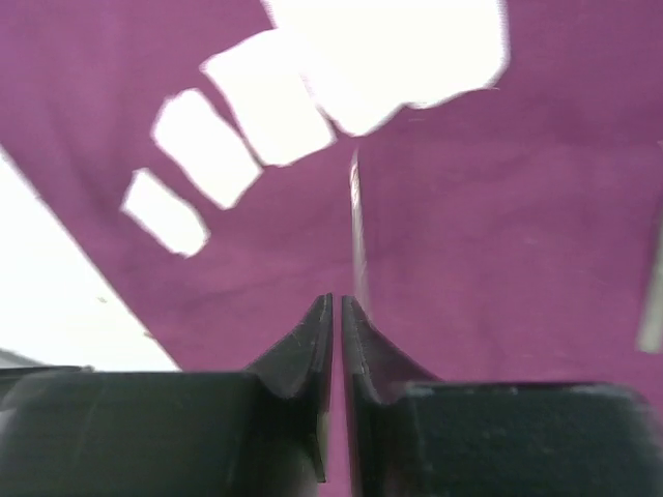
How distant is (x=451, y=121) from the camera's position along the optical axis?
19.4 cm

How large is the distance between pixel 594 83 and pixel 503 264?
9.7cm

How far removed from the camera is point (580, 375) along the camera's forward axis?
245 mm

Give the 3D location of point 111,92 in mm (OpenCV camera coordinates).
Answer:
(-150, -106, 264)

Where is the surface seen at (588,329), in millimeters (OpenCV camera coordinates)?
(140, 42, 226)

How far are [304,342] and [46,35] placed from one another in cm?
29.1

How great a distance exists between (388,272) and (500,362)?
94 mm

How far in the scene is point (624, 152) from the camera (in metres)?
0.173

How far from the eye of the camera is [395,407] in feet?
0.119

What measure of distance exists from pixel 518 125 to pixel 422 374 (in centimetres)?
14.8

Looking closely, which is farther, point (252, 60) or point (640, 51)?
point (252, 60)

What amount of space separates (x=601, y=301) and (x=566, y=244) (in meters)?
0.040

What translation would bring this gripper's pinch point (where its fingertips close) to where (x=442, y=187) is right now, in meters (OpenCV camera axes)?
(0.056, -0.053, 0.065)

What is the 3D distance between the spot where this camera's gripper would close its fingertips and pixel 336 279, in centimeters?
13.0

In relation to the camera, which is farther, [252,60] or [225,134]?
[225,134]

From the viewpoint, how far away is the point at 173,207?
302mm

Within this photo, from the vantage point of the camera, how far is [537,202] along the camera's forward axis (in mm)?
199

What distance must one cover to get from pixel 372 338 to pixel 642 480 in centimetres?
7.4

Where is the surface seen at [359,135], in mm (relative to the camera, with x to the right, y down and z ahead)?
(11, -63, 216)

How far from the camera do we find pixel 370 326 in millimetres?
110

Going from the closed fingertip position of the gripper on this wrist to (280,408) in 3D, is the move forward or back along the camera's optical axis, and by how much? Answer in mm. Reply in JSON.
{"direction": "back", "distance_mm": 106}

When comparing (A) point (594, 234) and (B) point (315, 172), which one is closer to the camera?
(A) point (594, 234)

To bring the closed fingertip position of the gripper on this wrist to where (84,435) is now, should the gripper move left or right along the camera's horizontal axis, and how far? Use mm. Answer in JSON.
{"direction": "left", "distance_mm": 18}

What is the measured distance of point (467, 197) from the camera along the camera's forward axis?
8.33 inches

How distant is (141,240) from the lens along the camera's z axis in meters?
0.340

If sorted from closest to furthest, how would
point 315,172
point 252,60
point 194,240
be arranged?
1. point 252,60
2. point 315,172
3. point 194,240

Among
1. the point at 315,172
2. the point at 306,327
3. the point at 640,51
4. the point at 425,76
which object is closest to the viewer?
the point at 306,327
